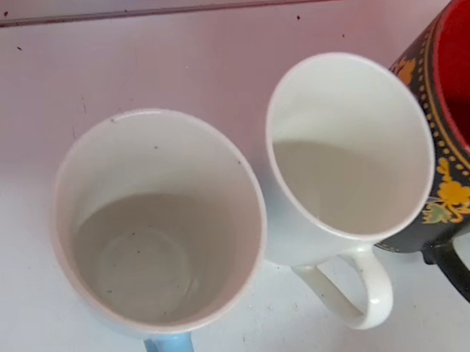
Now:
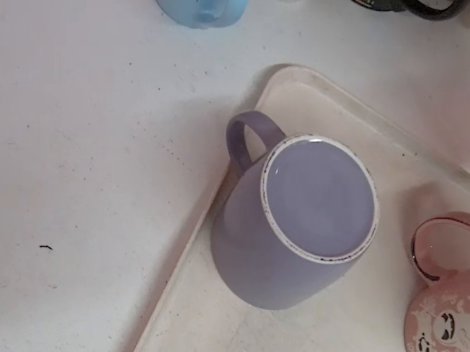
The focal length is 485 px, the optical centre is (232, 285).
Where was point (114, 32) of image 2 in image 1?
[31, 351]
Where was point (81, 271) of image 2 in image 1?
out of view
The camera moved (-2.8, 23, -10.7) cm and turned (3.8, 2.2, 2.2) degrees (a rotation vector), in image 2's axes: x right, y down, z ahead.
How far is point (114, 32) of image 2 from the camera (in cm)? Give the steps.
In image 1: (31, 351)
Lens distortion: small, but non-square pixels can throw off triangulation
Depth ≈ 36.0 cm
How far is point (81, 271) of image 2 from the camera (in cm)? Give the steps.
In image 1: out of view, so can't triangulate
Depth ≈ 31.2 cm
